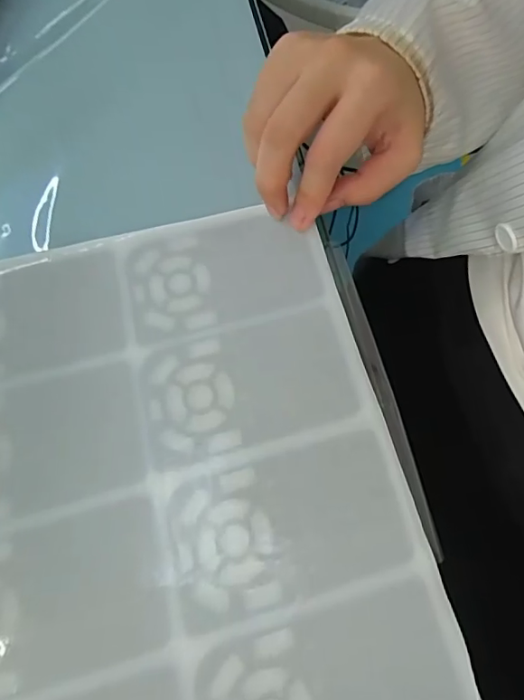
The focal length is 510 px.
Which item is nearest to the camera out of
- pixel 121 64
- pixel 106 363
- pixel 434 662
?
pixel 434 662

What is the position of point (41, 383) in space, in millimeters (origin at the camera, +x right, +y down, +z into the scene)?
(-102, 13, 251)

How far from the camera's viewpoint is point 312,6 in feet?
2.001

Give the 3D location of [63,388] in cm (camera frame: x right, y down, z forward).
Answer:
(-9.1, 1.5, 25.0)

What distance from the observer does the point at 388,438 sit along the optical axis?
9.36 inches

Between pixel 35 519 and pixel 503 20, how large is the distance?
1.145 ft

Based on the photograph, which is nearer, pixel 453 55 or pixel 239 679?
pixel 239 679

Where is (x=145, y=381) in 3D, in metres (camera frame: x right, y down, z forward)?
(-0.054, 0.012, 0.250)

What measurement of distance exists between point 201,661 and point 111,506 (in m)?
0.068

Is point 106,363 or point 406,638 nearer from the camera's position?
point 406,638

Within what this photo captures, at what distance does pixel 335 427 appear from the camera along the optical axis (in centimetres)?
24.0

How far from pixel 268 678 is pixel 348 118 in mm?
232

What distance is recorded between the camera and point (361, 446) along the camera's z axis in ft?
0.779

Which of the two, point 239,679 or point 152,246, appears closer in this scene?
point 239,679

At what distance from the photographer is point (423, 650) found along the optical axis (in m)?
0.216

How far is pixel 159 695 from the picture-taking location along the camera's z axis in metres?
0.218

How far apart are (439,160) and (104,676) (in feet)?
0.997

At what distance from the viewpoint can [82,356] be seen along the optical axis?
25.6 centimetres

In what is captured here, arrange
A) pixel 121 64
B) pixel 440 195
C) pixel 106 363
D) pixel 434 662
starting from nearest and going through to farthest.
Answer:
pixel 434 662
pixel 106 363
pixel 440 195
pixel 121 64

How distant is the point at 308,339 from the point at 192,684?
0.467 feet

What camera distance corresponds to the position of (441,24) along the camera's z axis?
9.49 inches

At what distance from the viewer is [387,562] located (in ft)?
0.741
